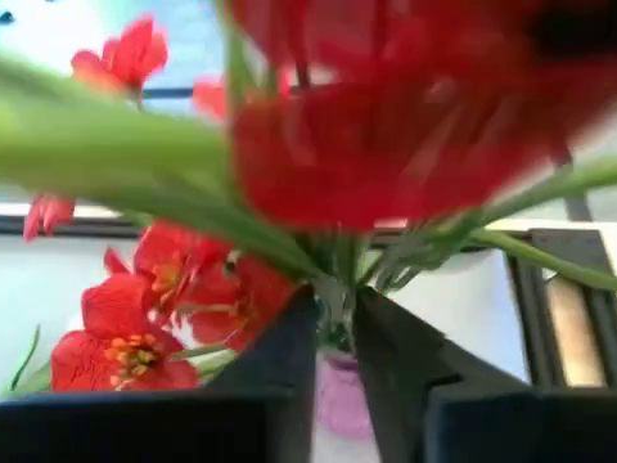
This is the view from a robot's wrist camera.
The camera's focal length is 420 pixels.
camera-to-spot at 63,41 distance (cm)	237
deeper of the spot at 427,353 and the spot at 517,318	spot at 517,318
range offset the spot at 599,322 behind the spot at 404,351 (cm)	27
